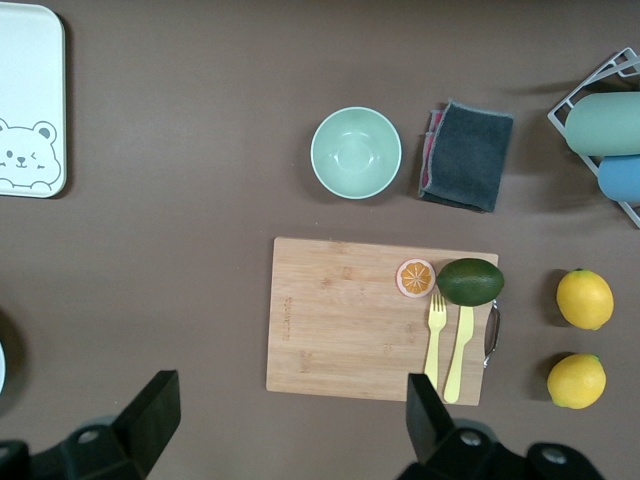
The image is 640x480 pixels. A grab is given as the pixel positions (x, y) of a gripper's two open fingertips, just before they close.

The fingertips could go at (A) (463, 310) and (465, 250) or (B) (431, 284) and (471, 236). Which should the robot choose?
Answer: A

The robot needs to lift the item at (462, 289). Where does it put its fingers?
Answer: [[466, 251], [468, 309]]

